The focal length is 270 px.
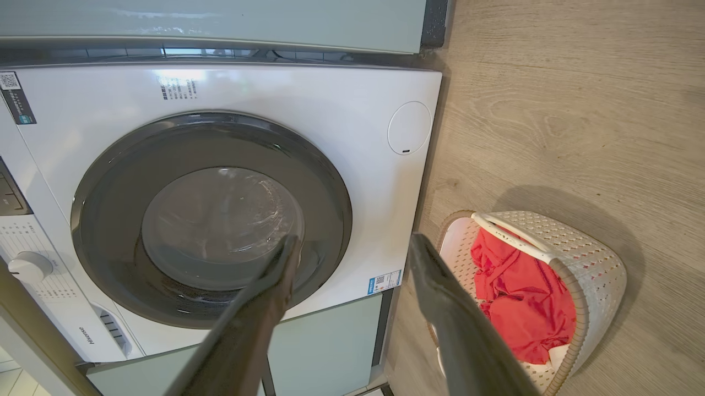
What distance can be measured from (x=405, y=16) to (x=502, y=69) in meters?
0.20

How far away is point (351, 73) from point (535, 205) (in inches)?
15.40

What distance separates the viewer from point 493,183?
51.5cm

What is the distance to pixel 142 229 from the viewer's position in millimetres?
489

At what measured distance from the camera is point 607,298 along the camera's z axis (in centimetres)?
29.4

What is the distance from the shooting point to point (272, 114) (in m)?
0.47

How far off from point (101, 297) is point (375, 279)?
632 millimetres

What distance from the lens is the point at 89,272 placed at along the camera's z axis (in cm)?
46.2

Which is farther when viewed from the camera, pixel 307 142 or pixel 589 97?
pixel 307 142

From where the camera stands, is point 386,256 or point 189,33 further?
point 386,256

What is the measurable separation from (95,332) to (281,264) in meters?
0.75

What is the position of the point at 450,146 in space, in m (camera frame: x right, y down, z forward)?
(0.225, -0.113, 0.606)

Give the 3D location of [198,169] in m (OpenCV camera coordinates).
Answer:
(-0.261, -0.046, 0.464)

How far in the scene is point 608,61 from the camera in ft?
1.05

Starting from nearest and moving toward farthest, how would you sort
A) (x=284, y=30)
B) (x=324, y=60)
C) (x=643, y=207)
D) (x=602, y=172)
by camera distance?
(x=643, y=207)
(x=602, y=172)
(x=284, y=30)
(x=324, y=60)

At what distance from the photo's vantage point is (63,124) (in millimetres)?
384

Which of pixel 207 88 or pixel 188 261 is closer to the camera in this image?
pixel 207 88

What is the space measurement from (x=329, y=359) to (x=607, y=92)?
981 millimetres

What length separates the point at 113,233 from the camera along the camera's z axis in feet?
1.50

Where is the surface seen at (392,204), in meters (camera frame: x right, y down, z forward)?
(0.104, 0.020, 0.671)

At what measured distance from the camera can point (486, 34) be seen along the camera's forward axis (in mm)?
487

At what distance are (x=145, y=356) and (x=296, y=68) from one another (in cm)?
72.6

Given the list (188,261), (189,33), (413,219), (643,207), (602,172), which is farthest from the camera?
(413,219)
